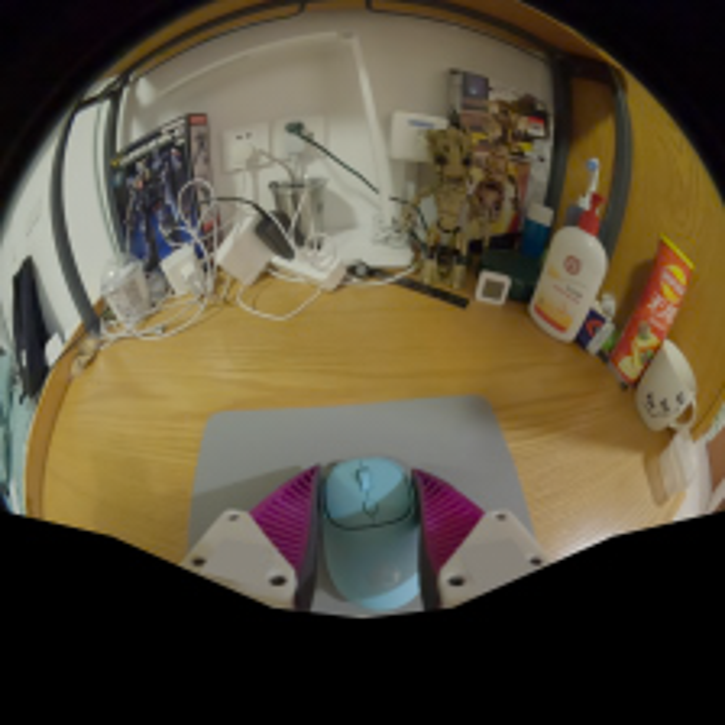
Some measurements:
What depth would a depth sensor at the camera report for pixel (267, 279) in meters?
0.396
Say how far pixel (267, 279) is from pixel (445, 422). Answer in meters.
0.321
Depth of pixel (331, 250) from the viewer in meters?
0.406
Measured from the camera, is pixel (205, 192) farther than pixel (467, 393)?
yes
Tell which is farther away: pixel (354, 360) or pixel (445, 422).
pixel (354, 360)
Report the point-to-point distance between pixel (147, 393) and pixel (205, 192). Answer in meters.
0.344
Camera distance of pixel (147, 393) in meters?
0.248
